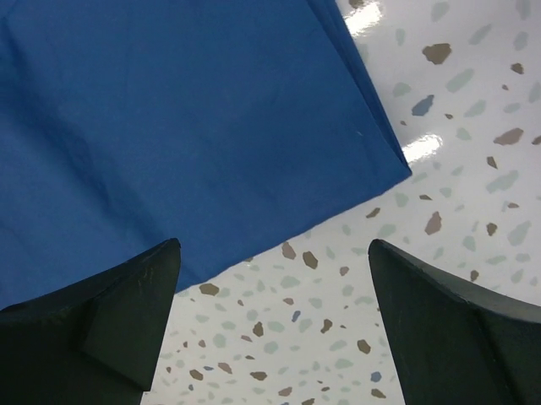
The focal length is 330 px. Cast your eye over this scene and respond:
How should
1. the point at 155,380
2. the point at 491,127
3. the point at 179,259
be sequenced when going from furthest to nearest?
the point at 155,380 → the point at 491,127 → the point at 179,259

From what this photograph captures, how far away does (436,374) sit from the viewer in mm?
88

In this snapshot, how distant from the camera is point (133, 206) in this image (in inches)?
12.46

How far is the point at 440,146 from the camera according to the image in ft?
0.882

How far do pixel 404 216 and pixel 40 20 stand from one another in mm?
343

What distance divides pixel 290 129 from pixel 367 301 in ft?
0.597

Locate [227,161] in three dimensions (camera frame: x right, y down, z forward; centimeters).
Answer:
(-4.3, -4.0, 29.0)

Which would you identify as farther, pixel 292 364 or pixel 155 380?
pixel 155 380

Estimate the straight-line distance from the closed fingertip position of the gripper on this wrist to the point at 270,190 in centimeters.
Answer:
14.9

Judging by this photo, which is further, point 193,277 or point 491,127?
point 193,277

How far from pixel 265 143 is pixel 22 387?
0.239 meters

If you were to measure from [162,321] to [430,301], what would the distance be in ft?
0.314

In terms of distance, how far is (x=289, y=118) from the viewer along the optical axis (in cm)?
27.1

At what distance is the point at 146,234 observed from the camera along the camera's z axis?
1.070 feet

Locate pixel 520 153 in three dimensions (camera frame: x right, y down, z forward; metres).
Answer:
(0.195, -0.043, 0.264)

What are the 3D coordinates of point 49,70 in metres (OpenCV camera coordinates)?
(-0.193, -0.116, 0.278)

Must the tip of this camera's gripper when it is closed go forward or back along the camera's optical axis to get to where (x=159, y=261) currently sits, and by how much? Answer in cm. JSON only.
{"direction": "back", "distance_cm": 2.5}

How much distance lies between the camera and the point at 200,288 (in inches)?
13.53

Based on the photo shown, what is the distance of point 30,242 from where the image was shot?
1.136 feet

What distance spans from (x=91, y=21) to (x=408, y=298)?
30.2cm

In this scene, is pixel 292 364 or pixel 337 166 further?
pixel 292 364

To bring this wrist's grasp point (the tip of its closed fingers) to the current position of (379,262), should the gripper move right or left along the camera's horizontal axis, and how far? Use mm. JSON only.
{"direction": "right", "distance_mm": 43}

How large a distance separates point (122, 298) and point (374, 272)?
0.326 feet

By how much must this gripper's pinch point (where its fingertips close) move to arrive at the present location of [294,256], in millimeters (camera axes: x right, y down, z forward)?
(18, 28, 165)

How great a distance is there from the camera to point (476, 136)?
263 millimetres

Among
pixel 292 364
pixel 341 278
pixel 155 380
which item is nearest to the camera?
pixel 341 278

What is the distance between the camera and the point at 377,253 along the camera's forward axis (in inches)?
5.47
